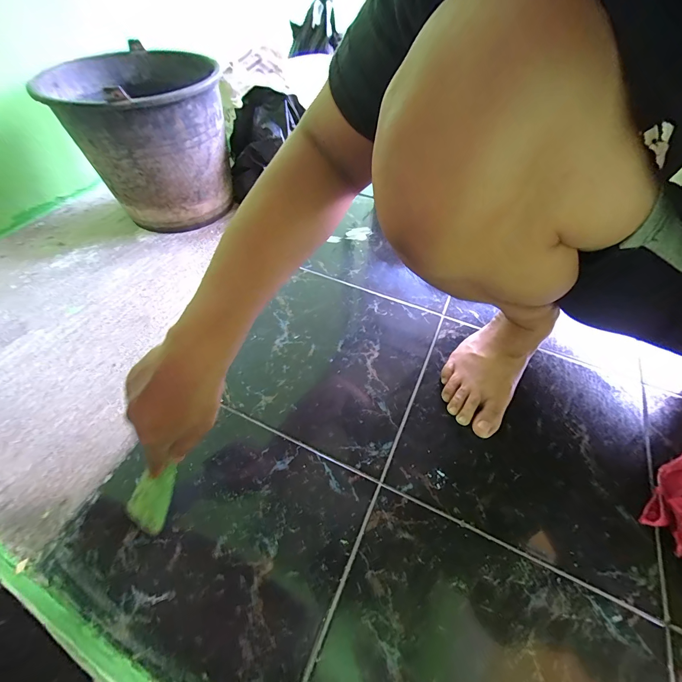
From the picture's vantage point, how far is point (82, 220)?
0.731 meters

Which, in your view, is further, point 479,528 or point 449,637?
point 479,528

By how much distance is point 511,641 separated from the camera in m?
0.304

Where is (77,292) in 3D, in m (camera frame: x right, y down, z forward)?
(-0.478, -0.087, 0.581)

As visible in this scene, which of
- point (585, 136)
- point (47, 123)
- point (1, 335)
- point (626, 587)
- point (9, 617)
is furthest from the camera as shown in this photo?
point (47, 123)

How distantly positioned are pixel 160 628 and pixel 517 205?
1.483 feet

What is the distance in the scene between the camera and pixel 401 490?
15.08 inches

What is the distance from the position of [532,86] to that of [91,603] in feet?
1.712

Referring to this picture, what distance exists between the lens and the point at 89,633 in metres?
0.300

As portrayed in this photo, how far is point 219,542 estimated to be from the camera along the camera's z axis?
13.65 inches

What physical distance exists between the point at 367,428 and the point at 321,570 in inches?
6.42

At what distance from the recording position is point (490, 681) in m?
0.288

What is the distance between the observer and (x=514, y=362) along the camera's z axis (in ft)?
1.416

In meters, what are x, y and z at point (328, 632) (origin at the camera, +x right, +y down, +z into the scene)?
(-0.012, 0.279, 0.306)

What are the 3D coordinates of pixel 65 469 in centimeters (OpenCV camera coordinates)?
(-33.6, 15.7, 39.0)

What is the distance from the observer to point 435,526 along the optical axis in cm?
35.9

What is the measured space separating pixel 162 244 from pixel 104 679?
65.3 centimetres

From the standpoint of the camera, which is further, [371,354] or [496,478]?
[371,354]

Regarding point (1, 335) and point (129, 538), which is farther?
point (1, 335)

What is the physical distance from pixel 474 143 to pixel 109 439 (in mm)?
496

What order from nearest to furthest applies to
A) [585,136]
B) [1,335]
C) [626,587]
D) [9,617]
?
[585,136], [9,617], [626,587], [1,335]

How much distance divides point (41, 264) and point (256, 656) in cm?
74.9

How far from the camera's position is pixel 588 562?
0.343m
